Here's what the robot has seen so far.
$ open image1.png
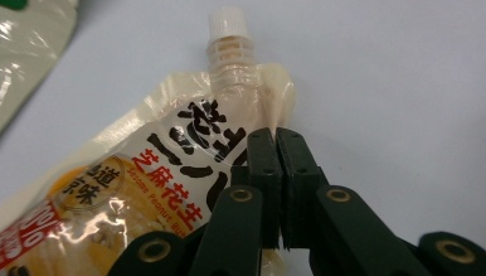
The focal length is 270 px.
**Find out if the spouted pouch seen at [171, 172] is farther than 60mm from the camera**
Yes

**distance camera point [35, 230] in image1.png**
78mm

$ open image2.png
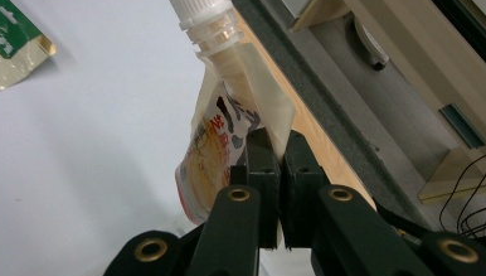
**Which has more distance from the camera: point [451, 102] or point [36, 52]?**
Point [451, 102]

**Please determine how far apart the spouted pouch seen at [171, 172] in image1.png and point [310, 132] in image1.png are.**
74mm

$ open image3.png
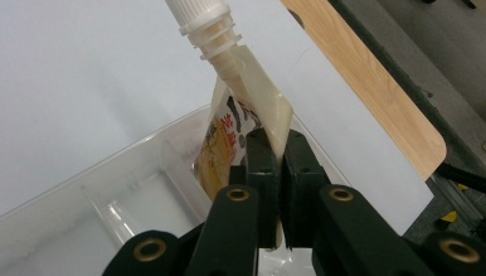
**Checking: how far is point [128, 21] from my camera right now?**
257mm

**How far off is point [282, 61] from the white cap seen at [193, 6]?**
217mm

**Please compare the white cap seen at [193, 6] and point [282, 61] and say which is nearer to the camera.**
The white cap seen at [193, 6]

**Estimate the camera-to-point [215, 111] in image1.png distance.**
102mm

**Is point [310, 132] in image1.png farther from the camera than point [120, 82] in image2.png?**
No

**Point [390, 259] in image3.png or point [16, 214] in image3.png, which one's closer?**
Point [390, 259] in image3.png

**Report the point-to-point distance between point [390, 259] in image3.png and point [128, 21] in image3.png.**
280mm

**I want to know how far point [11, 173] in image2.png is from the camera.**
272mm

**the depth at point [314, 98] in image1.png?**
142mm

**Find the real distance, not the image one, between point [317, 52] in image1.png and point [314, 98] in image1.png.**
31mm

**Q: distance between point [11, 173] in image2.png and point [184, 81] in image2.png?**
222mm

